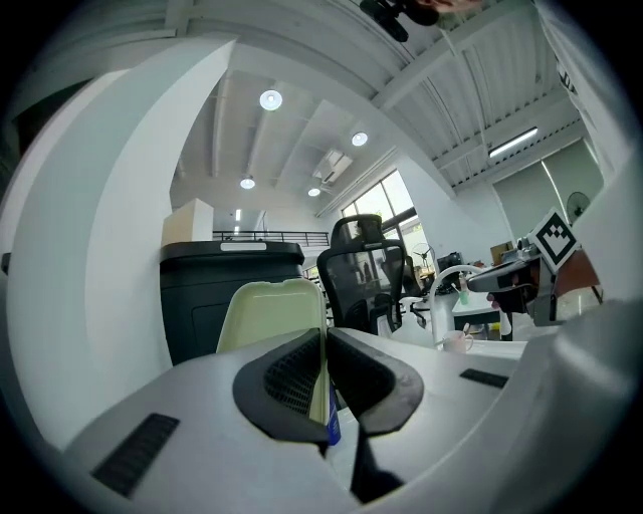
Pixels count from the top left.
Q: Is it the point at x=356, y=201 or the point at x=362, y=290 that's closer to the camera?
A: point at x=362, y=290
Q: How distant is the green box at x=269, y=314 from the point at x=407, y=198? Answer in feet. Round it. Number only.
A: 20
